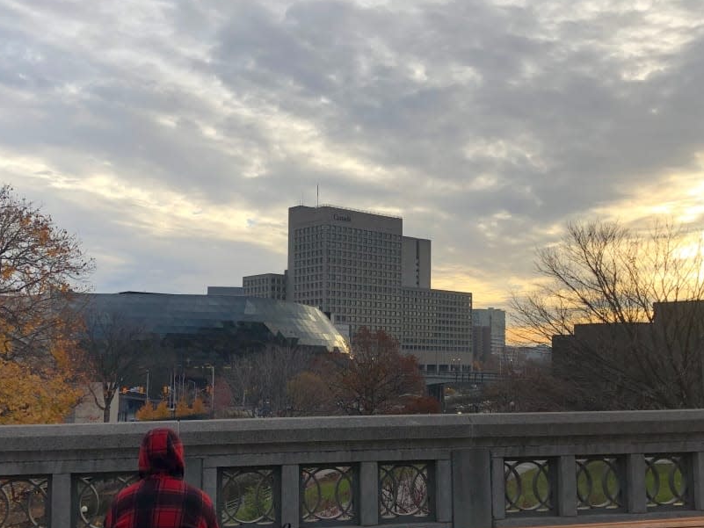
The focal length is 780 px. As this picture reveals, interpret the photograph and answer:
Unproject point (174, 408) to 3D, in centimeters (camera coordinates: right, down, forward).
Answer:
(-1770, 1440, 7751)

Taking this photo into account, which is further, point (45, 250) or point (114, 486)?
point (45, 250)

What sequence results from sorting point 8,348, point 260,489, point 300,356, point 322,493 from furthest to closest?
1. point 300,356
2. point 8,348
3. point 322,493
4. point 260,489

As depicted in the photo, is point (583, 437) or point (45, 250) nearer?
point (583, 437)

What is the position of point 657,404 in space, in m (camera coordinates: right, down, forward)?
(8.81, 4.06, 22.34)

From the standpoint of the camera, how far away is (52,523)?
16.8 feet

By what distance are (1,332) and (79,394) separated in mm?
3489

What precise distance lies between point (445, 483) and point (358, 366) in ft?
169

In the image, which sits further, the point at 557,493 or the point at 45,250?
the point at 45,250

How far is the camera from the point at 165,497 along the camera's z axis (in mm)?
3768

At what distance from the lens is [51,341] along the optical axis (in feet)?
75.8

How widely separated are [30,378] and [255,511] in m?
17.3

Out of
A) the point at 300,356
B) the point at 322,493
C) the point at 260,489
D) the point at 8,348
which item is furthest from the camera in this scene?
the point at 300,356

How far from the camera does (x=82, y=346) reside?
57.9 m

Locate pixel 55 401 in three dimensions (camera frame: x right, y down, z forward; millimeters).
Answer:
(-8370, 3884, 21992)

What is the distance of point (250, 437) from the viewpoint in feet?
17.8

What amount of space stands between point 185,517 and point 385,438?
215cm

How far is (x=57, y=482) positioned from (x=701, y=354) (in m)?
21.8

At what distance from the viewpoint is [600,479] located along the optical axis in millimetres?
6672

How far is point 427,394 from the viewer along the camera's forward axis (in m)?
69.9

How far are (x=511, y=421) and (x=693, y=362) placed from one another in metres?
19.0

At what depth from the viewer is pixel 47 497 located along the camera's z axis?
5237mm

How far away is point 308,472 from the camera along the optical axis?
565 centimetres
